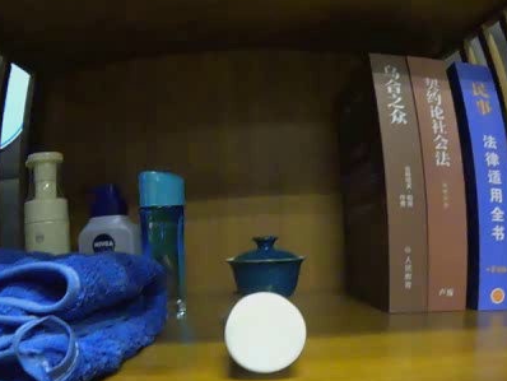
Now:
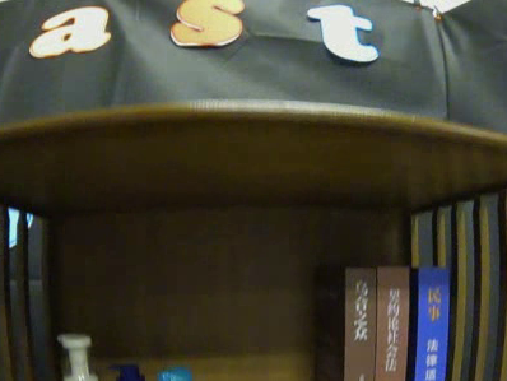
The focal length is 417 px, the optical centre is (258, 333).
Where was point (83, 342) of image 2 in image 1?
[52, 156]
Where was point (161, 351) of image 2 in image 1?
hidden
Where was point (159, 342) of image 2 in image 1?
hidden
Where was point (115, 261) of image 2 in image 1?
[105, 105]
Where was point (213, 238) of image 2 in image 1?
[216, 74]
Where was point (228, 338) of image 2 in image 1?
[236, 177]
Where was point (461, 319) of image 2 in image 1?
out of view
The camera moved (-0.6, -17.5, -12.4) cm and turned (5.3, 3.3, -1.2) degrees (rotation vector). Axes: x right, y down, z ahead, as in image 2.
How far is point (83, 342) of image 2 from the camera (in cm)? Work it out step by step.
Same point in image 1: (52, 156)
Lens distortion: too large to triangulate
Estimated depth ~ 45.2 cm
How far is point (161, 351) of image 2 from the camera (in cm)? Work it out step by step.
Same point in image 1: hidden, so can't triangulate
Estimated depth ~ 59.4 cm
